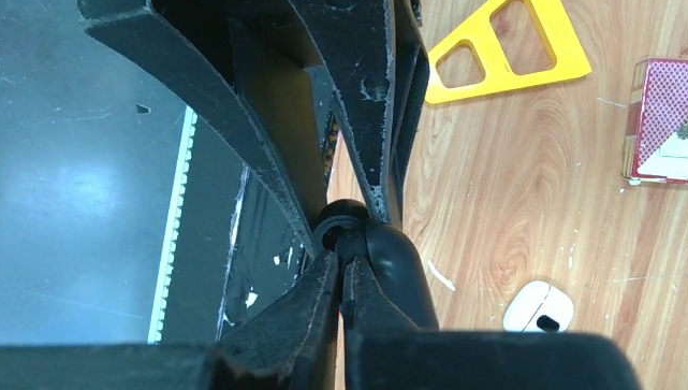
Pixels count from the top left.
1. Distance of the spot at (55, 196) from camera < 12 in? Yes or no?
no
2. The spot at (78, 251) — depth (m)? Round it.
0.44 m
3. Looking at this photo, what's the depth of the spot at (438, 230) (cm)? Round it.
39 cm
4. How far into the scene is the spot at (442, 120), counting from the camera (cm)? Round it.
38 cm
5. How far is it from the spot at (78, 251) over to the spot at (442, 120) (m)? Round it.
0.36 m
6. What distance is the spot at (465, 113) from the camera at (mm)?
379 mm
